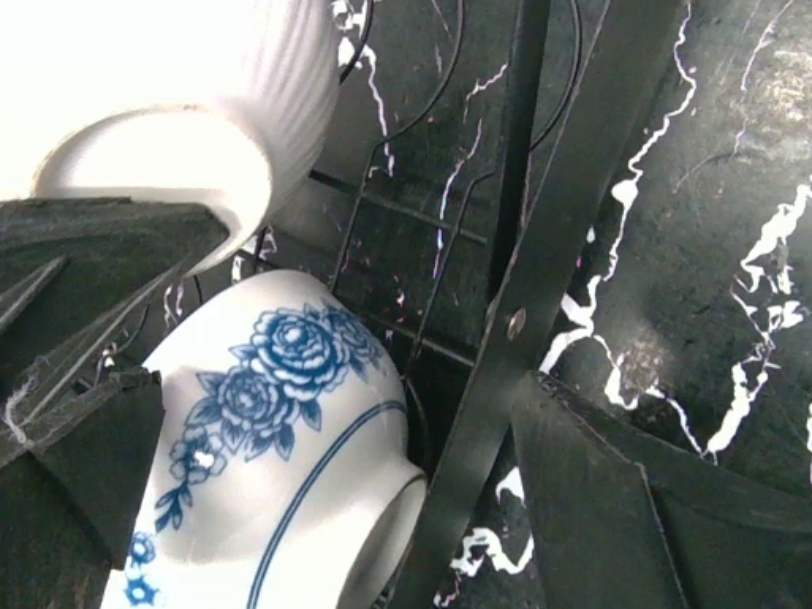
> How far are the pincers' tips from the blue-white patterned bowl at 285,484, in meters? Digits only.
0.023
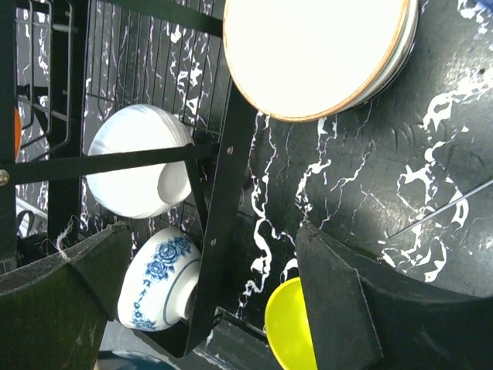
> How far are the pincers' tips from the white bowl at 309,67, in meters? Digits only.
0.121
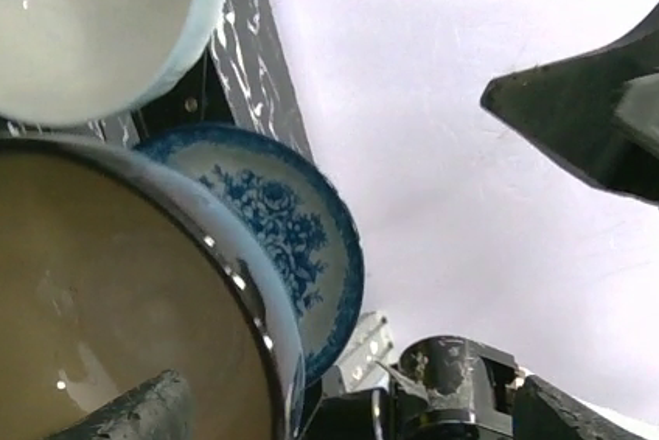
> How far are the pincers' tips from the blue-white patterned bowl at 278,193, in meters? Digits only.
0.169
